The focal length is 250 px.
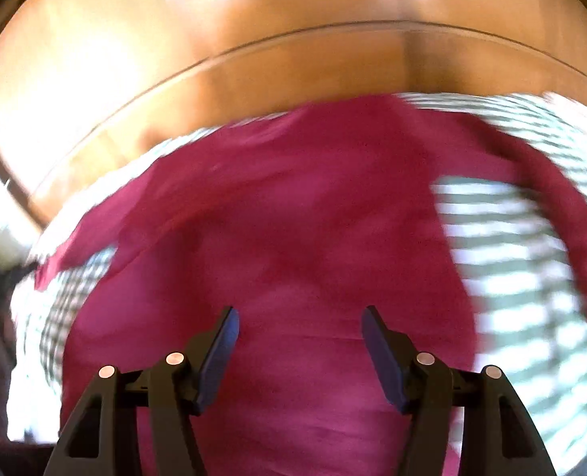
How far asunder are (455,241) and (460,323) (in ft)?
0.254

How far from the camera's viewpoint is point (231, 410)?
0.148 metres

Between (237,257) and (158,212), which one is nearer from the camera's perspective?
(237,257)

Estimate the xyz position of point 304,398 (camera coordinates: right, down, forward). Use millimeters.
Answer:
(7, 109, 145)

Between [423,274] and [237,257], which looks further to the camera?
[237,257]

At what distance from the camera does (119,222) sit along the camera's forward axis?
346 millimetres

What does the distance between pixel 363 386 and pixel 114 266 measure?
0.333m

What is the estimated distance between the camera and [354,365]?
0.151 meters

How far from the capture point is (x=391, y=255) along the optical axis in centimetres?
19.5

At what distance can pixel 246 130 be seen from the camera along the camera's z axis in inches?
14.62

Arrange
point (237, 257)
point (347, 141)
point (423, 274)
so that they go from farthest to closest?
point (347, 141), point (237, 257), point (423, 274)

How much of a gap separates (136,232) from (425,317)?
36.2cm

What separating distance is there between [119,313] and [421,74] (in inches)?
24.46

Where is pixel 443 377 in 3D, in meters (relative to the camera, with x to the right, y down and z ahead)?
(0.047, 0.043, 0.058)

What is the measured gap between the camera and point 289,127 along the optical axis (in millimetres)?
341

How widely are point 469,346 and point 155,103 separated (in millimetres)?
667

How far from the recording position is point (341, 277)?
194 mm

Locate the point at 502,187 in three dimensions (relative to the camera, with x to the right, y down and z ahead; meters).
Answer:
(0.248, -0.065, 0.214)

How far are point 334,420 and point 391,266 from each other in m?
0.125

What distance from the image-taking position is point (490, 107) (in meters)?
0.307

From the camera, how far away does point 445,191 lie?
0.227 metres

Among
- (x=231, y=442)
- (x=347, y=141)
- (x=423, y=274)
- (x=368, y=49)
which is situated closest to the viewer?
(x=231, y=442)

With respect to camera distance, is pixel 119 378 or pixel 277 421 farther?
pixel 277 421
